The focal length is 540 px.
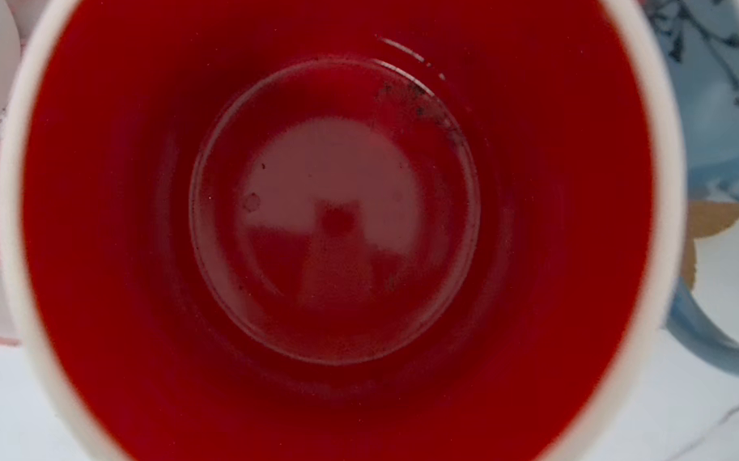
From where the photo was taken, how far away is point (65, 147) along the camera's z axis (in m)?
0.07

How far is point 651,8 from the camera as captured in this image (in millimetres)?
124

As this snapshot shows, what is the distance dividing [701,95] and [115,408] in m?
0.12

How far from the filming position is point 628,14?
2.62 inches

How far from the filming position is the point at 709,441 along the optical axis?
0.22m

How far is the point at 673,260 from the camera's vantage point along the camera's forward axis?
6.7 centimetres

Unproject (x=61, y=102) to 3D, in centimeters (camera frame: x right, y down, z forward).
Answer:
(-4.2, -1.6, 6.8)

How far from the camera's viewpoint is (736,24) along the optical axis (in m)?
0.11

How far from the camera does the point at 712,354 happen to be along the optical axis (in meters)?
0.14

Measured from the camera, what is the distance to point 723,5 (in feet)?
0.35

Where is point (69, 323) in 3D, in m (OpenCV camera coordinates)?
(-0.040, 0.012, 0.069)

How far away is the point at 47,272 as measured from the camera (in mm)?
67

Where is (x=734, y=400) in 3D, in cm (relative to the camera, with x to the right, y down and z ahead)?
(13.3, 5.8, 22.2)
